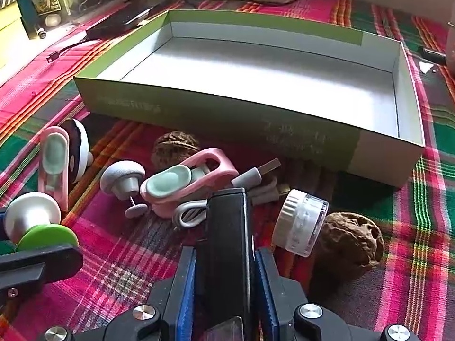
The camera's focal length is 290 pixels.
If the arm adds an item to the right end of the row formed by the white mushroom knob and the spool, which one does it go next to, the spool or the white mushroom knob?
the white mushroom knob
If the spool tows the white mushroom knob behind it, which way is the pair heading in the image, right or left?
left
